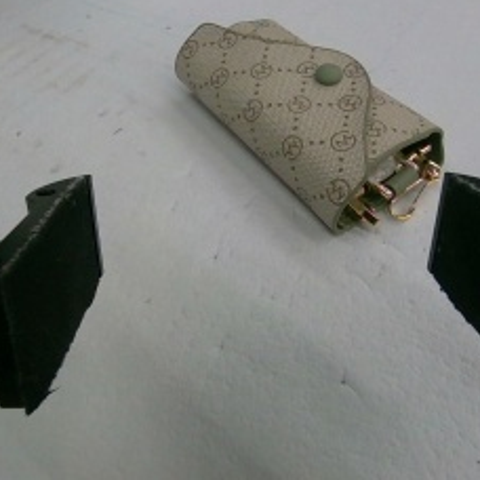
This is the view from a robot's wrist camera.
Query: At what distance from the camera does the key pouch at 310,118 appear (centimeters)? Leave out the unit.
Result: 16.3
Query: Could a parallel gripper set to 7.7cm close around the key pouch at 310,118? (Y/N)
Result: Y
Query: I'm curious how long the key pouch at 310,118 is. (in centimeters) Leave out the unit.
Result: 11.8
